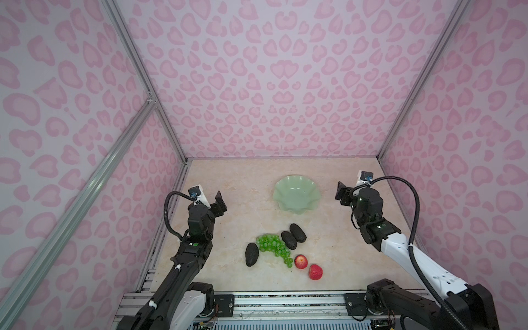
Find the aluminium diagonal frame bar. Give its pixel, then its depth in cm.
(64, 227), 52.9 cm
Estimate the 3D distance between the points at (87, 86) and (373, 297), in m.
1.109
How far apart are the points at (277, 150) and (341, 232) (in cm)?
58.4
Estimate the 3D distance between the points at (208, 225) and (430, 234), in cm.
93.5
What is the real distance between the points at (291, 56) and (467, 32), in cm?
61.3
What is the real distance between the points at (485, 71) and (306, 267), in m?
0.909
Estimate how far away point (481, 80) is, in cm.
67.4
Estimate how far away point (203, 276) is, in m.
0.835
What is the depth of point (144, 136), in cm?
92.0
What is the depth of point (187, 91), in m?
0.948
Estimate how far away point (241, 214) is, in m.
1.004
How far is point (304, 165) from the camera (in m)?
1.197
